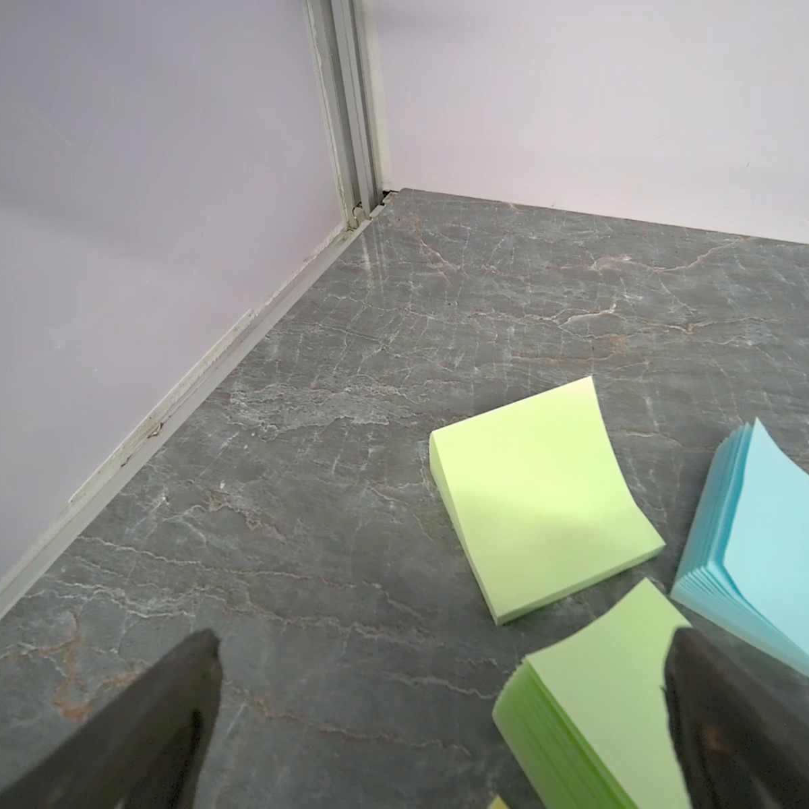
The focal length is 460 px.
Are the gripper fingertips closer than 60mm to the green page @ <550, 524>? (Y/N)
N

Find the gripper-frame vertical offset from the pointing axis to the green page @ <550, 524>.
down: 43mm

